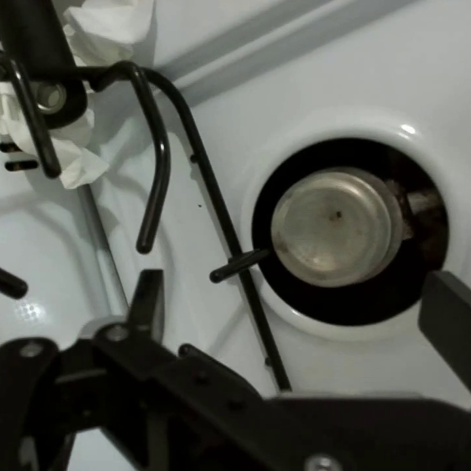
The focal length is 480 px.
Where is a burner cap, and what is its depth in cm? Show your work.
Pixel: (337, 218)
Opposite edges: (275, 248), (399, 206)
Span in the image = sqrt((399 - 275)^2 + (248 - 206)^2) = 131 px
Real span ≈ 6.7 cm
Depth = focal length * real span / span in the image = 480 * 6.7 / 131 = 24.5 cm
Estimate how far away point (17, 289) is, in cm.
15.4
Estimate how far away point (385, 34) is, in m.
0.24
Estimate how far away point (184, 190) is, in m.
0.29
